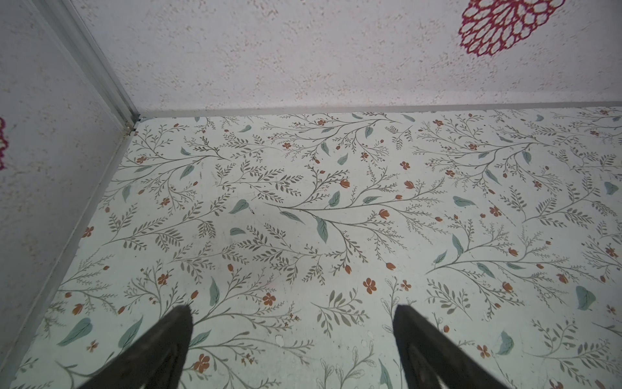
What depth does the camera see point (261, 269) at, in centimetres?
Looks like 28.6 cm.
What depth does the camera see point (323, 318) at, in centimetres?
Looks like 25.5 cm.
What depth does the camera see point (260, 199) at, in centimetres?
Looks like 34.3 cm.
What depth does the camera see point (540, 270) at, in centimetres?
Looks like 28.5 cm.
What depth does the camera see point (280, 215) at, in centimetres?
Looks like 32.9 cm.
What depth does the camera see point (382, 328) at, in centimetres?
Looks like 25.0 cm.
